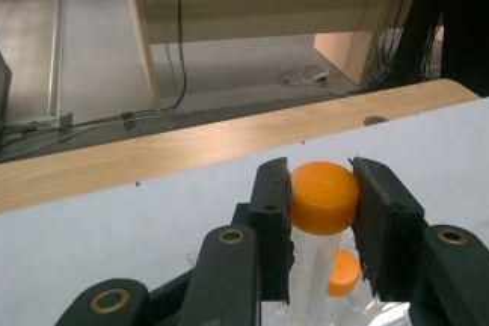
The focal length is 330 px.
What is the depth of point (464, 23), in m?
1.27
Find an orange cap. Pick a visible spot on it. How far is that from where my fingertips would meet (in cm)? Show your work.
Where the fingertips would meet: pixel (315, 187), depth ~ 11.2 cm
Orange cap: pixel (346, 272), depth ~ 15.1 cm
Ahead = object depth - fingertip depth = 15.1 - 11.2 = 3.9 cm
Right of the fingertips ~ 1.8 cm
Down from the fingertips ~ 4.0 cm
Total distance = sqrt(ahead**2 + right**2 + down**2) = sqrt(3.9**2 + 1.8**2 + 4.0**2) = 5.9 cm
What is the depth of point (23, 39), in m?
1.98
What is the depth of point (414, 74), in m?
1.54
